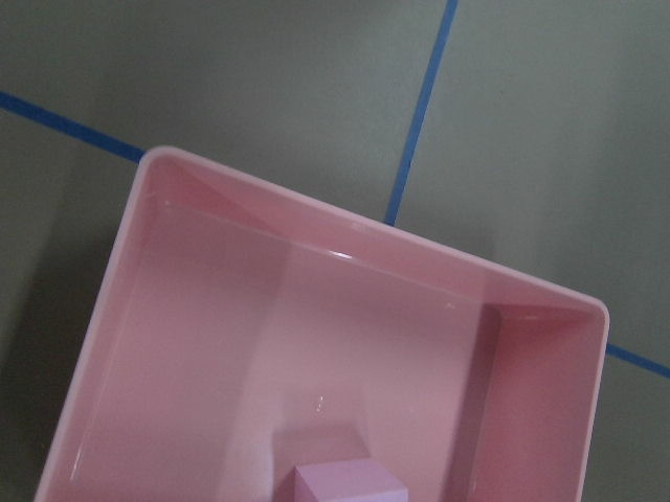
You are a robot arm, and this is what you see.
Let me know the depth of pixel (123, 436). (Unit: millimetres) 324 millimetres
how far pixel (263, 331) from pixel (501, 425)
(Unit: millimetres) 213 millimetres
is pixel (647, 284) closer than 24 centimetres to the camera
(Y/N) N
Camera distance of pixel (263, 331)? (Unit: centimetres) 36.1 centimetres
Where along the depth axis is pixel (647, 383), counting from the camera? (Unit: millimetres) 493 millimetres
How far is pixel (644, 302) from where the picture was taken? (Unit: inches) 19.6 inches
